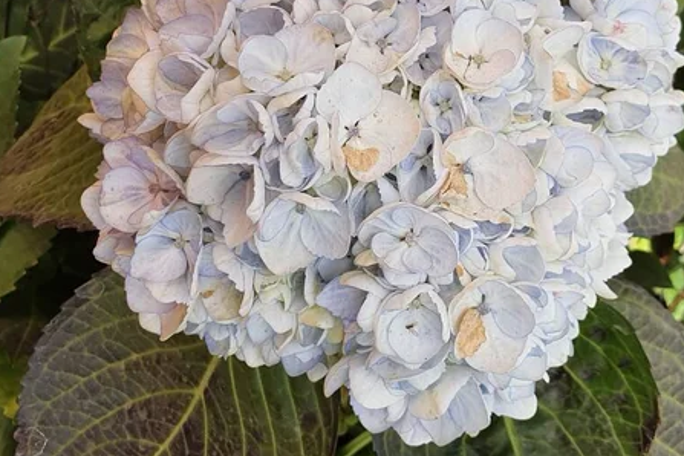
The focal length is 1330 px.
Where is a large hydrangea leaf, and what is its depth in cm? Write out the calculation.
Pixel: (48, 164)
Edge pixels: (23, 216), (89, 78)
Size in the image = √((89 - 23)² + (216 - 78)²) = 153 px
Actual size ≈ 5.2 cm
Distance from the camera = focal length · actual size / size in the image = 1330 · 5.2 / 153 = 45.2 cm
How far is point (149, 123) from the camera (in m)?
0.377
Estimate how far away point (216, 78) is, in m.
0.370
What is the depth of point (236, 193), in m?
0.371
